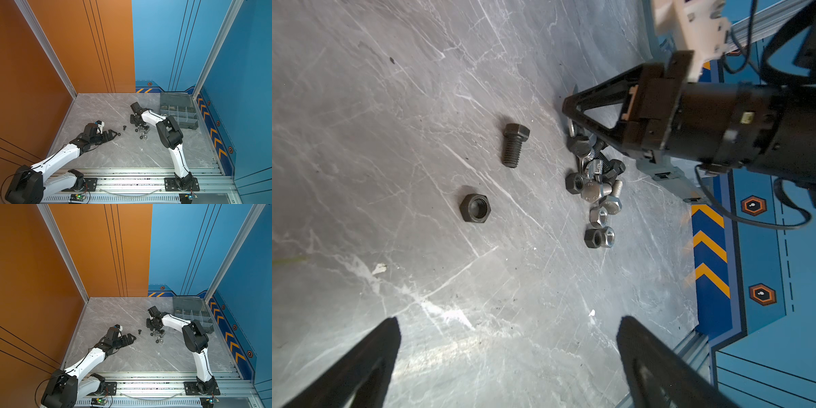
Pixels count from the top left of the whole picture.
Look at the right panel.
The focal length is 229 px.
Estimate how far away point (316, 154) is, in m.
0.127
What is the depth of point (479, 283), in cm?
18.6
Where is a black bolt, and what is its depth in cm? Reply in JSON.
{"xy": [513, 144], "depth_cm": 20.0}
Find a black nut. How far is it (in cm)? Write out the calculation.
Position in the image: (475, 208)
Opposite edges: (459, 208), (490, 208)
Size in pixels = 490 - 459 = 31 px
Physical size ~ 2.4 cm
Depth = focal length * physical size / size in pixels = 229 * 2.4 / 31 = 17.7 cm
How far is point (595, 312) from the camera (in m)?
0.287
